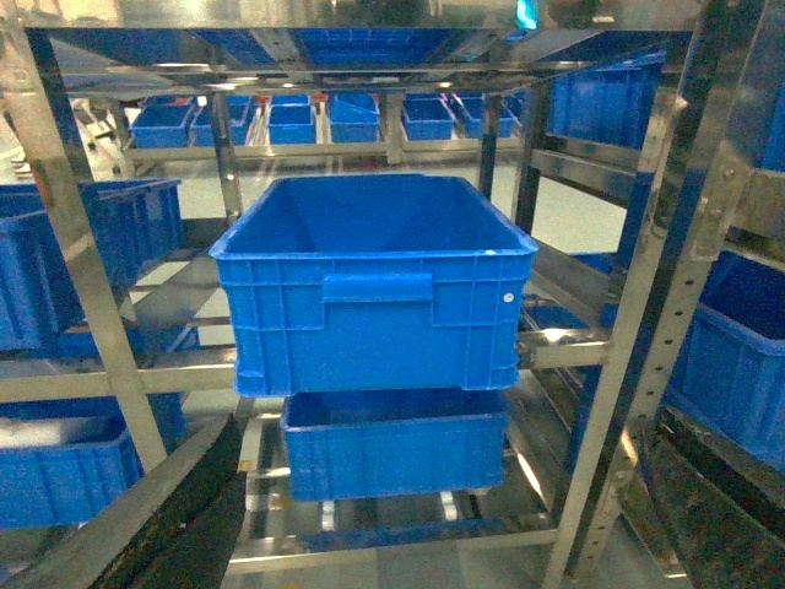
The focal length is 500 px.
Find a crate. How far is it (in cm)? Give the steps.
Position in the image: (366, 282)
Edge pixels: (224, 287), (526, 279)
Span in pixels = sqrt((526 - 224)**2 + (287 - 279)**2) = 302 px
Real span ~ 29.9 cm
Distance from the camera = focal length * real span / span in pixels = 500 * 29.9 / 302 = 49.5 cm
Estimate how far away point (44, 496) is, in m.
0.87
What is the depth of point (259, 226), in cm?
63.9
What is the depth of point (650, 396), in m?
0.78
